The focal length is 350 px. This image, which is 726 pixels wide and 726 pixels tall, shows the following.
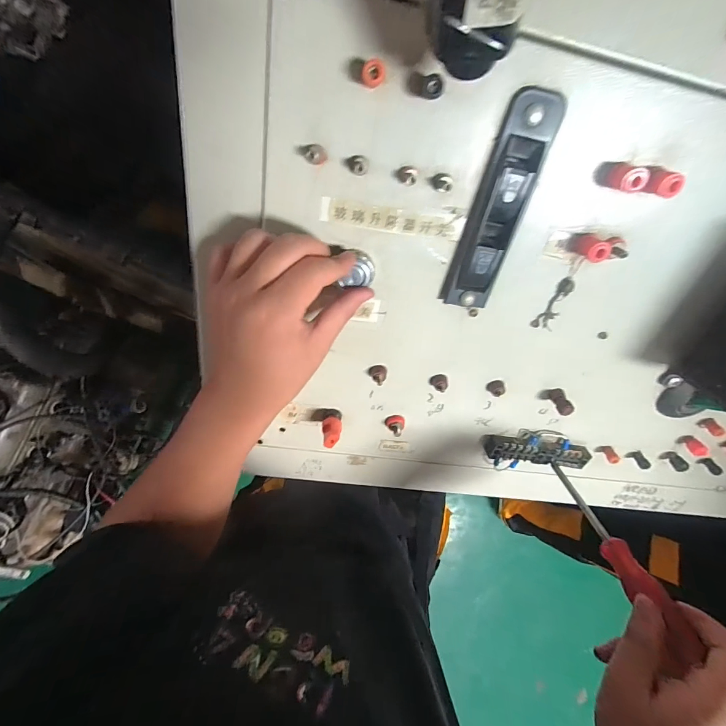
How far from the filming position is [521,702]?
1.220m

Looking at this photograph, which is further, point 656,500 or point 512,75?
point 656,500

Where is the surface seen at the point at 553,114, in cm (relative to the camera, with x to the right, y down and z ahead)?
(11.6, -15.1, 21.5)

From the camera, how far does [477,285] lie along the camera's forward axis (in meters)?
0.273

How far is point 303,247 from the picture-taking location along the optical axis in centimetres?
22.4

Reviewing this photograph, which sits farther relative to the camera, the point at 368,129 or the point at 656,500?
the point at 656,500

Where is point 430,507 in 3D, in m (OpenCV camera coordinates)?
(0.134, 0.283, 0.696)

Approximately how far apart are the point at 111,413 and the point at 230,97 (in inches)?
30.02

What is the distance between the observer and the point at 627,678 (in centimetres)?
24.6

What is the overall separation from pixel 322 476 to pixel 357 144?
33.5cm

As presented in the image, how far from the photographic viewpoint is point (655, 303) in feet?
0.995

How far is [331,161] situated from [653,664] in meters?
0.402

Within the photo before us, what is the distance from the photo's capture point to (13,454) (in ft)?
2.281

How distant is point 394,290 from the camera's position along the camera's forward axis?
28.2 centimetres

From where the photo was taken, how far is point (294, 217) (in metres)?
0.246

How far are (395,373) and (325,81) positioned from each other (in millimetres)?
220

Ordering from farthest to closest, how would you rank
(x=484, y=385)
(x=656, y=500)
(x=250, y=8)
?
(x=656, y=500), (x=484, y=385), (x=250, y=8)

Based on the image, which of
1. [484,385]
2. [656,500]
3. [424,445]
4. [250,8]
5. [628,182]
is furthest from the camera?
[656,500]

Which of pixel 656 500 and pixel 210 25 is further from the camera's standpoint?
pixel 656 500

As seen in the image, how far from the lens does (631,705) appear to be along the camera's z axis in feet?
0.782

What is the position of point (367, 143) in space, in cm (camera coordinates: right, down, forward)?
(0.3, -13.9, 22.3)

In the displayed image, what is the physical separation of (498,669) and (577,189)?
5.337 ft
